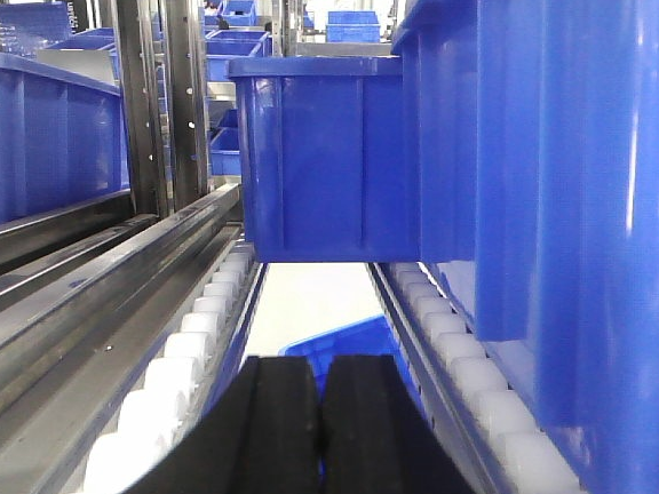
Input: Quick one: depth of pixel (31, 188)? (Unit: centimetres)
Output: 61.1 centimetres
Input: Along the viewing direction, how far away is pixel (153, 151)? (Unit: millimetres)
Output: 853 millimetres
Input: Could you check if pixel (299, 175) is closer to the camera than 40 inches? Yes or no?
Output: yes
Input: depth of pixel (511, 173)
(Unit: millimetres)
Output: 231 millimetres
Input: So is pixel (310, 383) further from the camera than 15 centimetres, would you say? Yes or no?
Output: no
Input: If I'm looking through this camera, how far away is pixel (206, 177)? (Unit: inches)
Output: 35.7 inches
